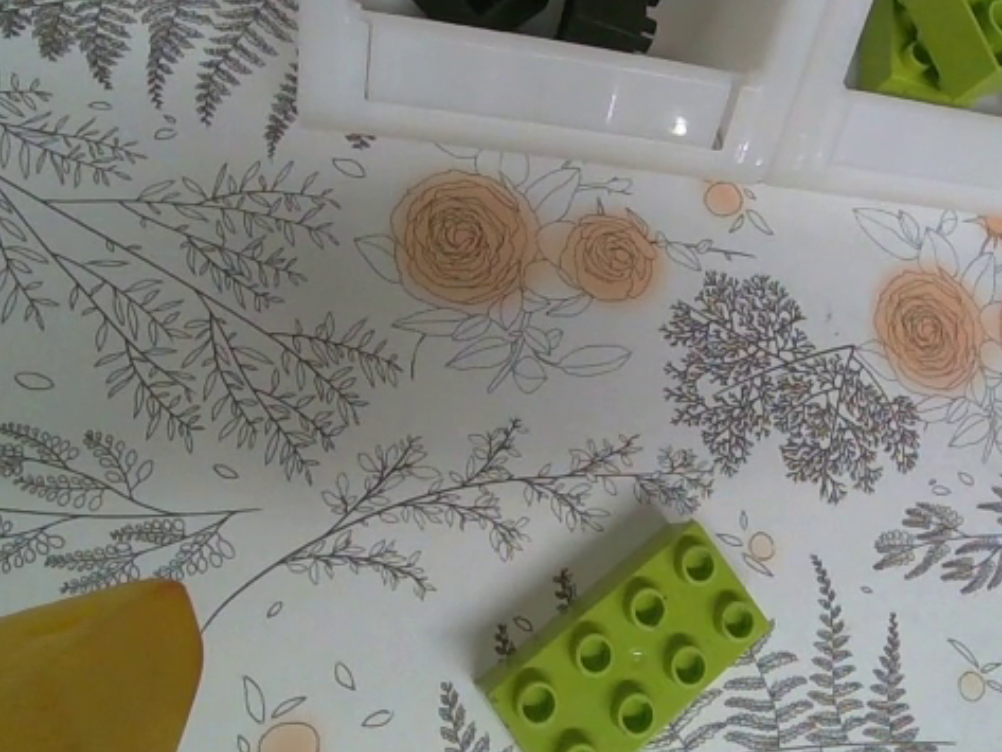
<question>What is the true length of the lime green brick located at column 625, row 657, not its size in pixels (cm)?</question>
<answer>I'd say 6.3 centimetres.</answer>
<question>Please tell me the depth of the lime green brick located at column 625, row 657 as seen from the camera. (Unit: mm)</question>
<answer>The depth is 188 millimetres.</answer>
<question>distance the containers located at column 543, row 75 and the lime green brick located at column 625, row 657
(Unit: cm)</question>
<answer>I get 13.8 centimetres.</answer>
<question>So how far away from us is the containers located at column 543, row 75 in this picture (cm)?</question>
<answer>Depth: 19.9 centimetres.</answer>
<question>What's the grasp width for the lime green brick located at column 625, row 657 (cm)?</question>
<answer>About 3.3 centimetres across.</answer>
